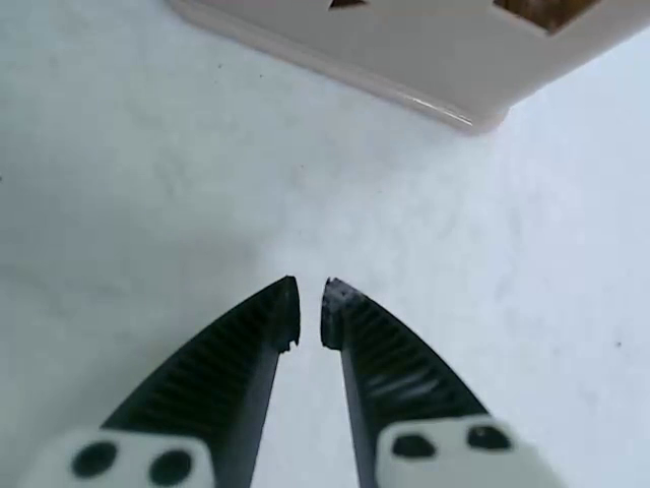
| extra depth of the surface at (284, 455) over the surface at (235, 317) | 5.8 cm. |
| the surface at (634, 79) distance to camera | 28.6 cm. |
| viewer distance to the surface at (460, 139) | 23.6 cm. |
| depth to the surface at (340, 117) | 21.6 cm. |
